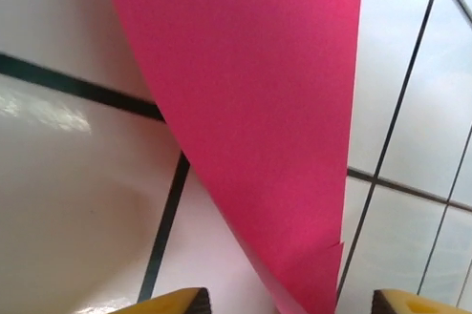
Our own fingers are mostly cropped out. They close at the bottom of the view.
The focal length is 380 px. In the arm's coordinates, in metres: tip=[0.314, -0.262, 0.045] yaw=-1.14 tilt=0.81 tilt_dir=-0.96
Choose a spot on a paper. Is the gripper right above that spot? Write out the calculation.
Paper: pixel (268, 99)
Spot straight below the gripper: (209, 253)
Error right in the picture ≈ 0.023 m
Error up in the picture ≈ 0.046 m
Picture right, in the arm's axes = (cos(yaw), sin(yaw)) = (cos(-1.14), sin(-1.14)) = (0.418, -0.909)
Picture up, in the arm's axes = (-sin(yaw), cos(yaw)) = (0.909, 0.418)
Move = error right * picture right + error up * picture up = 0.023 * (0.418, -0.909) + 0.046 * (0.909, 0.418) = (0.051, -0.002) m
Target = tip + move = (0.314, -0.262) + (0.051, -0.002) = (0.365, -0.264) m
Length of the move = sqrt(0.051^2 + (-0.002)^2) = 0.051 m
Lined up (within 0.02 m)? 0.051 >= 0.02, so no
